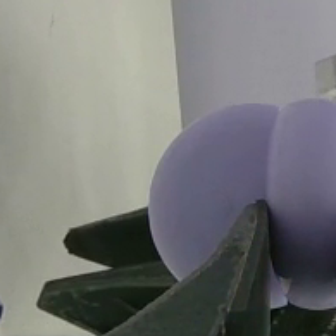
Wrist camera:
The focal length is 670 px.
[request] Please tell me whether the spot at pixel <162, 288> or the round purple charging case located at <257, 183> is farther from the camera.
[1] the round purple charging case located at <257, 183>
[2] the spot at pixel <162, 288>
[reply] 2
[request] The spot at pixel <140, 24>: more than 14 inches from the lens or not?
[1] Yes
[2] No
[reply] 1
[request] For this image, determine the depth of the spot at pixel <195, 85>.
[1] 33.7 inches
[2] 18.5 inches
[reply] 1
[request] Compared to the spot at pixel <261, 311>, how much farther from the lens is the spot at pixel <61, 52>?
[1] 18.6 inches
[2] 39.6 inches
[3] 27.1 inches
[4] 12.8 inches
[reply] 4
[request] Estimate the real-world distance between the spot at pixel <283, 28> and the round purple charging case located at <257, 183>.
[1] 52.8 inches
[2] 27.6 inches
[reply] 2
[request] How far is the spot at pixel <283, 28> from where the picture was taken?
[1] 32.4 inches
[2] 55.1 inches
[3] 93.9 inches
[4] 159.9 inches
[reply] 1
